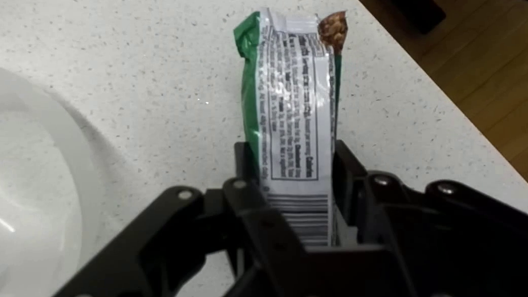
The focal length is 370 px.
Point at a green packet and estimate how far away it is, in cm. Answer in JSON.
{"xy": [290, 46], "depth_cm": 16.0}
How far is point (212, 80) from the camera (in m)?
0.290
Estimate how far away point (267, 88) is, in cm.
15.7
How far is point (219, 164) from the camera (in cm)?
30.2
